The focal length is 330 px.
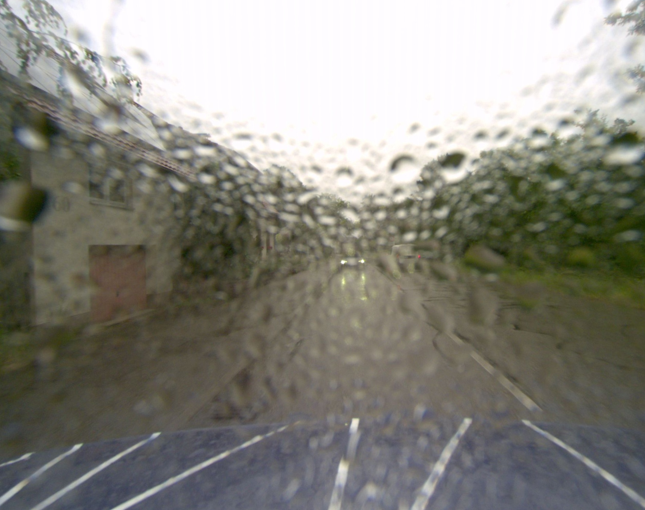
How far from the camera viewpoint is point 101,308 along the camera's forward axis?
8.75 m

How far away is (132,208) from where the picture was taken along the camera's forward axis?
370 inches

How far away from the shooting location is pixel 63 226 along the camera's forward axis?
7.37 meters

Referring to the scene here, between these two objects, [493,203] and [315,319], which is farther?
[493,203]

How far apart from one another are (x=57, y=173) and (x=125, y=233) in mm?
2260

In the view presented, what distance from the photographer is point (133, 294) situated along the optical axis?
9908mm

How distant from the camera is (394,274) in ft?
65.4

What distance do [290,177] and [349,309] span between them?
4532cm

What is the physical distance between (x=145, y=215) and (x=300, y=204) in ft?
142

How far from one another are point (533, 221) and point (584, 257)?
3853 millimetres

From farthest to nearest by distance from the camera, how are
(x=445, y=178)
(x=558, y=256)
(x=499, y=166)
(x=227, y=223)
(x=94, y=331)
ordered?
(x=445, y=178)
(x=499, y=166)
(x=558, y=256)
(x=227, y=223)
(x=94, y=331)

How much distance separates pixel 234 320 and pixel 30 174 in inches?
184

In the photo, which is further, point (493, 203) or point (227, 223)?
point (493, 203)

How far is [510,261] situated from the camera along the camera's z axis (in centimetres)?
1618

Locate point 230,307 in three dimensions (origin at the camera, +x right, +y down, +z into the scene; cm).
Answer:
(-262, 154, 1014)

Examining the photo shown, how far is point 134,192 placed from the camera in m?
9.53

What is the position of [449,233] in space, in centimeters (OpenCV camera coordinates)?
(910, -151, 2269)

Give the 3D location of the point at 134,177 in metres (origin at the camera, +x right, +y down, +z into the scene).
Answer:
(-4.95, -2.06, 9.48)

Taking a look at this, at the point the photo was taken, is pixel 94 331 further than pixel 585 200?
No

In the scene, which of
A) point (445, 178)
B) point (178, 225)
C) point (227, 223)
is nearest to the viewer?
point (227, 223)

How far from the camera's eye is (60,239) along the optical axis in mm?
7272

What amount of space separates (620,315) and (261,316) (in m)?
8.70

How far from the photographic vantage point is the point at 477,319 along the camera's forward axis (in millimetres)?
7160
